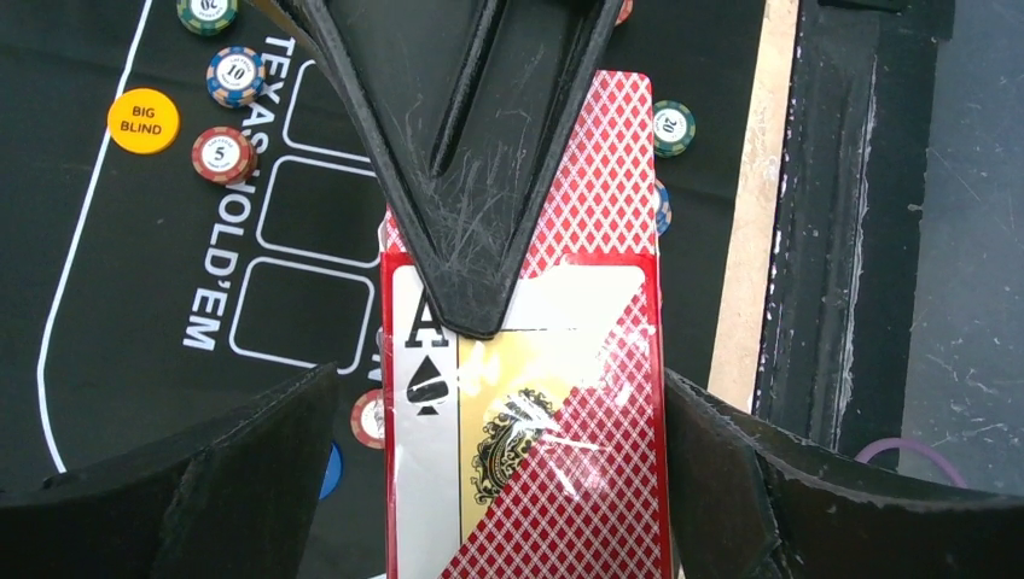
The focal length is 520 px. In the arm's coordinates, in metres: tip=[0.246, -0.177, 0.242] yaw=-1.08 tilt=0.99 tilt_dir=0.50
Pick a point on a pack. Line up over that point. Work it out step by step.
Pack: at (542, 483)
Going straight down, the gripper lands at: (492, 378)
Gap right in the image ≈ 0.012 m
Gap up in the image ≈ -0.021 m
Image right, in the arm's axes = (cos(yaw), sin(yaw)) = (cos(-1.08), sin(-1.08)) = (0.471, -0.882)
Image up, in the arm's axes = (-sin(yaw), cos(yaw)) = (0.882, 0.471)
Move = gap right · image right + gap up · image up = 0.012 · (0.471, -0.882) + (-0.021) · (0.882, 0.471) = (-0.013, -0.020) m
Target = tip + move = (0.246, -0.177) + (-0.013, -0.020) = (0.233, -0.197) m
Length of the move = √((-0.013)² + (-0.020)²) = 0.024 m
Lined up already (within 0.02 m)? 0.024 ≥ 0.02, so no
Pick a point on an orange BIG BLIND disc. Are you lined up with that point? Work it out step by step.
Orange BIG BLIND disc: at (143, 120)
Going straight down, the gripper lands at: (492, 378)
Gap right in the image ≈ -0.271 m
Gap up in the image ≈ 0.184 m
Image right, in the arm's axes = (cos(yaw), sin(yaw)) = (cos(-1.08), sin(-1.08)) = (0.471, -0.882)
Image up, in the arm's axes = (-sin(yaw), cos(yaw)) = (0.882, 0.471)
Move = gap right · image right + gap up · image up = -0.271 · (0.471, -0.882) + 0.184 · (0.882, 0.471) = (0.035, 0.326) m
Target = tip + move = (0.246, -0.177) + (0.035, 0.326) = (0.281, 0.149) m
Length of the move = √(0.035² + 0.326²) = 0.328 m
Lined up (within 0.02 m)? 0.328 ≥ 0.02, so no
